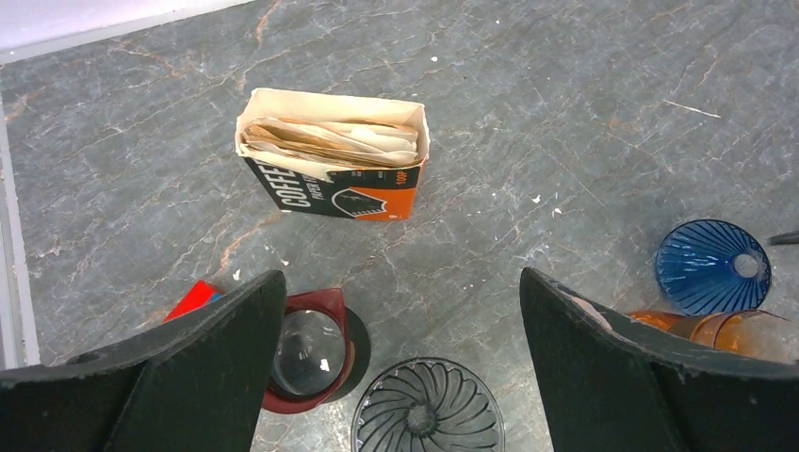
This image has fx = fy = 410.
Distance the end effector must still advance to draw even with the orange box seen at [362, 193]? Reply in plain English. Answer: Estimated 6.2 inches.
Relative to my gripper, is the orange box on the left or the right? Reply in plain English. Answer: Should be left.
